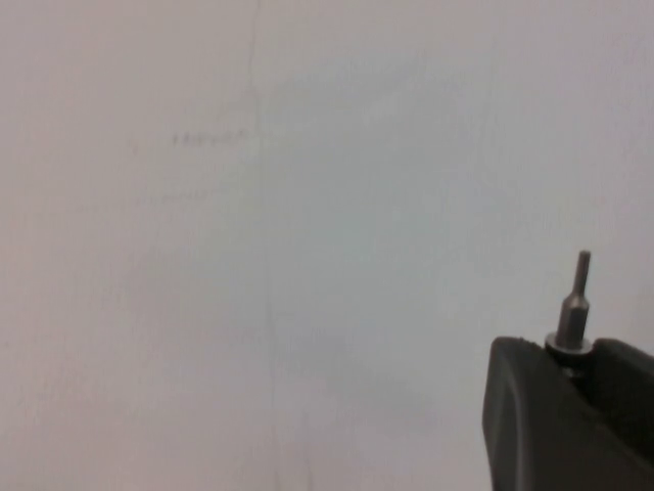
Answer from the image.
Query: What's the distance to the point at x=363, y=352 from the camera position?
Result: Roughly 13.5 inches.
Query: Tell me the distance from the camera to the point at x=376, y=382.
Result: Roughly 13.5 inches.
Query: The point at x=74, y=40 — depth?
Result: Roughly 13.0 inches.
Query: Kindly provide the distance between the point at x=652, y=300 and the point at x=367, y=294.
Result: Roughly 6.0 inches.
Query: Camera distance of the point at x=348, y=345?
Result: Roughly 13.4 inches.
Query: So how far is the point at x=348, y=345 from the point at x=74, y=40?
Result: Roughly 8.6 inches.
